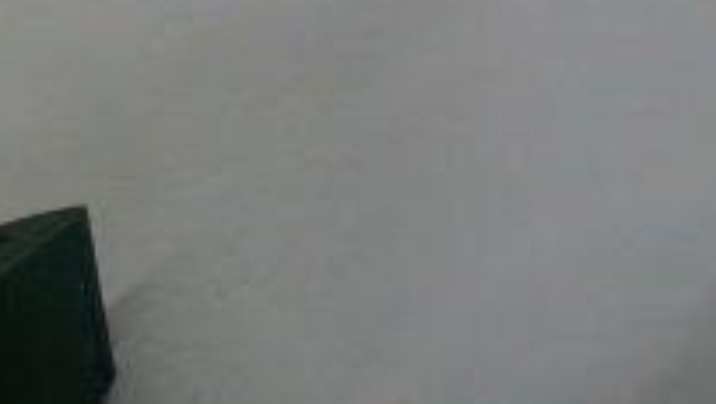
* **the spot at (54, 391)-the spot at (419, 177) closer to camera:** The spot at (54, 391).
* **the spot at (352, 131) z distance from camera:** 0.112m.
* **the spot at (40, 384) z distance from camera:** 0.076m.
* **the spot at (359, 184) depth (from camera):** 0.108m.
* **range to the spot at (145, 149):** 0.113m.
